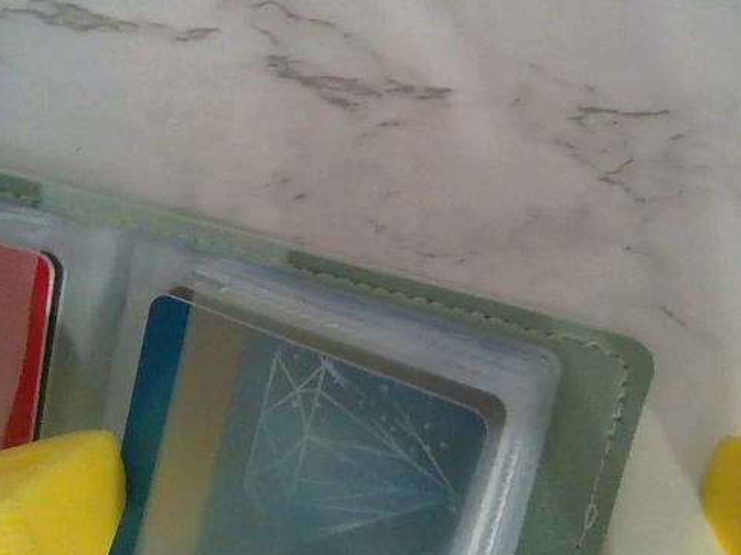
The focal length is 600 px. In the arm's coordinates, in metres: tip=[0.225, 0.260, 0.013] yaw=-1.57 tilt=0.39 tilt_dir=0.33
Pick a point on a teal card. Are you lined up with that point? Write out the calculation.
Teal card: at (341, 476)
Spot straight below the gripper: (420, 467)
Offset right in the picture: about -0.011 m
Offset up in the picture: about 0.001 m
Picture right, in the arm's axes = (cos(yaw), sin(yaw)) = (cos(-1.57), sin(-1.57)) = (0.001, -1.000)
Picture up, in the arm's axes = (-sin(yaw), cos(yaw)) = (1.000, 0.001)
Move = offset right * picture right + offset up * picture up = -0.011 * (0.001, -1.000) + 0.001 * (1.000, 0.001) = (0.001, 0.011) m
New position = tip + move = (0.225, 0.260) + (0.001, 0.011) = (0.226, 0.271) m
Length of the move = sqrt(0.001^2 + 0.011^2) = 0.011 m
Lined up (within 0.02 m)? 0.011 < 0.02, so yes
